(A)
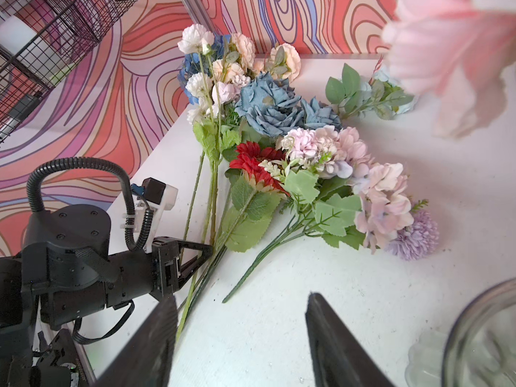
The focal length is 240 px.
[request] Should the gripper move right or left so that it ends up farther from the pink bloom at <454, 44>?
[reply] left
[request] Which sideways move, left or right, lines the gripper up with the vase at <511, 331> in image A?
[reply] right
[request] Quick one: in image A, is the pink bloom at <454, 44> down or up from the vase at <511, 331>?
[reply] up
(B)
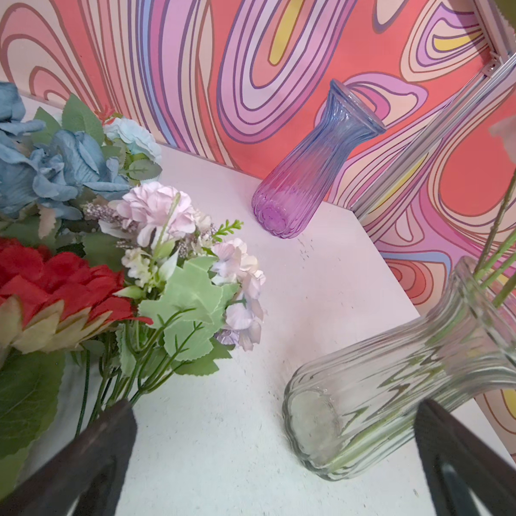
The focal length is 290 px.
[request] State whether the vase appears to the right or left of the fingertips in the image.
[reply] right
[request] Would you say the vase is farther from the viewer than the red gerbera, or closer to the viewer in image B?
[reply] farther
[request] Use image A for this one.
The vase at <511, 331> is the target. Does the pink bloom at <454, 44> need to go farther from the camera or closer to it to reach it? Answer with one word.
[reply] farther
